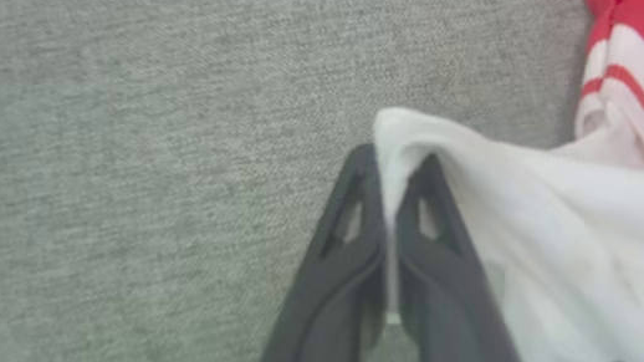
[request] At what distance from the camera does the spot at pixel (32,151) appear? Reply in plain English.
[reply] Close to 5.4 in.
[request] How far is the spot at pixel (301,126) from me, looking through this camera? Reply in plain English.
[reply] Depth: 5.2 in.
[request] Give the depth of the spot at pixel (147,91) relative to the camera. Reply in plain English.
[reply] 5.4 in, roughly.
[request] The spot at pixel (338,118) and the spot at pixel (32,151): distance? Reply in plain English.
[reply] About 2.5 in, straight-line.
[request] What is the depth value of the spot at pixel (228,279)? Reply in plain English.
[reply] It's roughly 5.0 in from the lens.
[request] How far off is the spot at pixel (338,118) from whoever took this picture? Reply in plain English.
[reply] Maybe 5.2 in.
